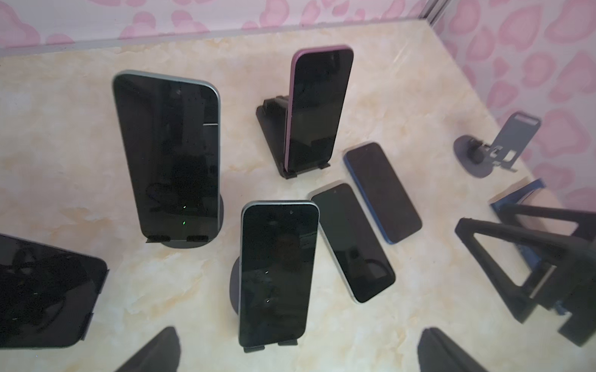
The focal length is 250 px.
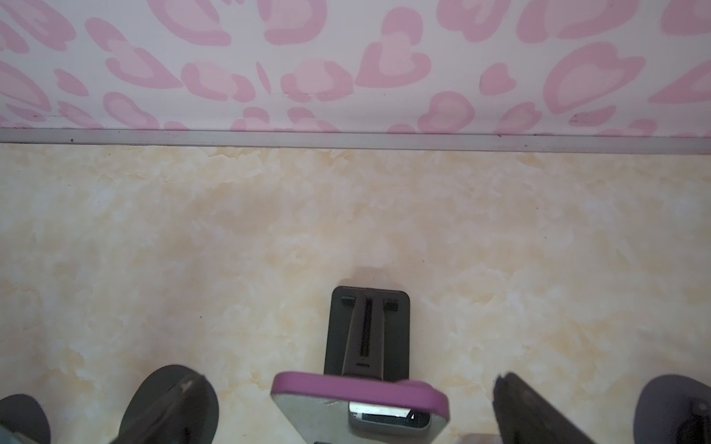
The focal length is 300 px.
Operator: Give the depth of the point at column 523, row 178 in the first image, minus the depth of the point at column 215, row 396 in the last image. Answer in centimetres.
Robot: 24.0 cm
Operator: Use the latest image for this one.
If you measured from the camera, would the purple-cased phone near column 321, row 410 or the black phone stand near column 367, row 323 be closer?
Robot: the purple-cased phone
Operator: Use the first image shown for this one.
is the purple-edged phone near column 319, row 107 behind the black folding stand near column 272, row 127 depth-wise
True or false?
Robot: false
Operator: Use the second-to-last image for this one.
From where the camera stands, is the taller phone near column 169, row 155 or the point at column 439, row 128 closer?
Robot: the taller phone near column 169, row 155
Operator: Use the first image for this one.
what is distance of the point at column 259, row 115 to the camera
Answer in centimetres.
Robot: around 38.6 cm
